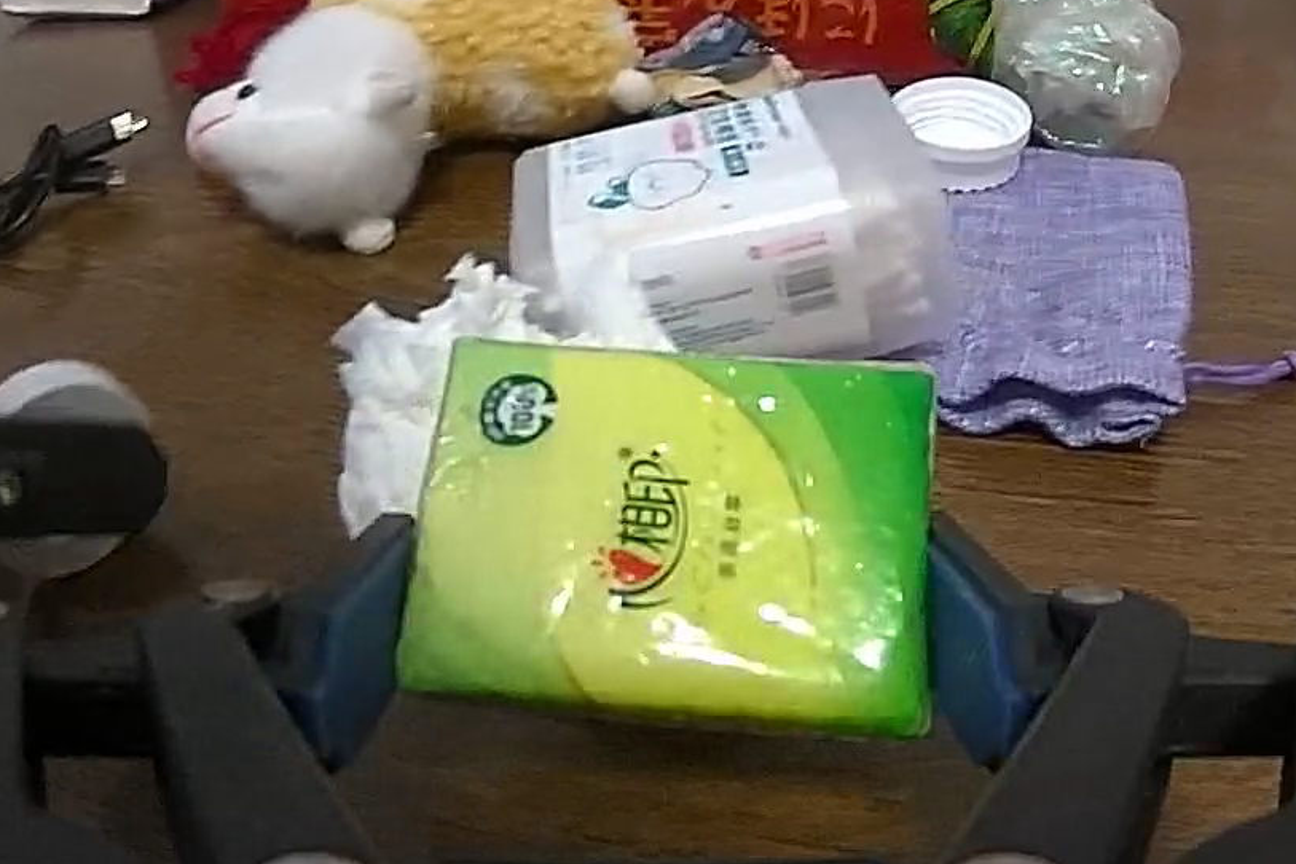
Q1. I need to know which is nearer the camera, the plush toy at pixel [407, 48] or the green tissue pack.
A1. The green tissue pack.

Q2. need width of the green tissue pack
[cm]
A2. Roughly 6cm.

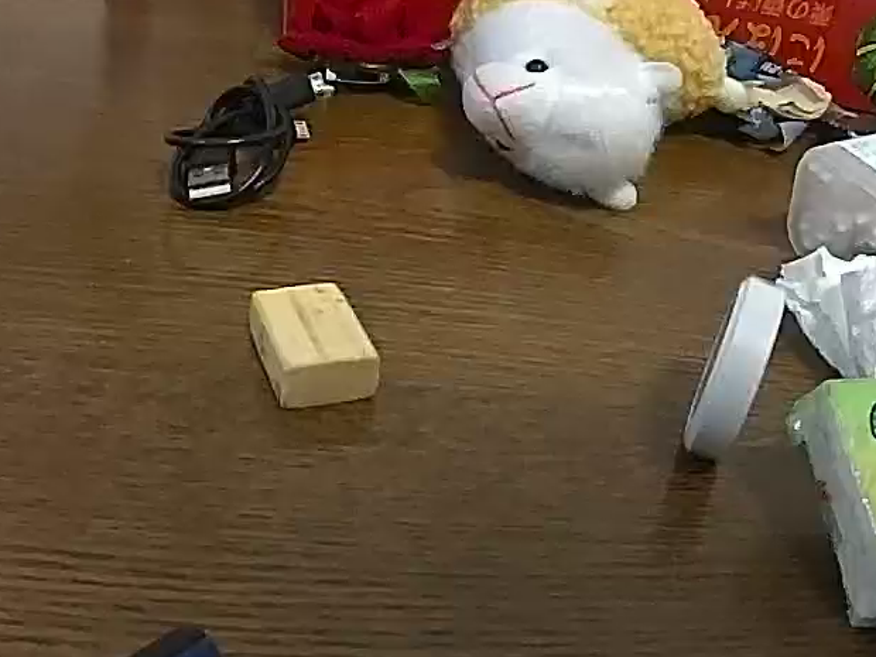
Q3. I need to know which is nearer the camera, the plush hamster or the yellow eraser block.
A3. The yellow eraser block.

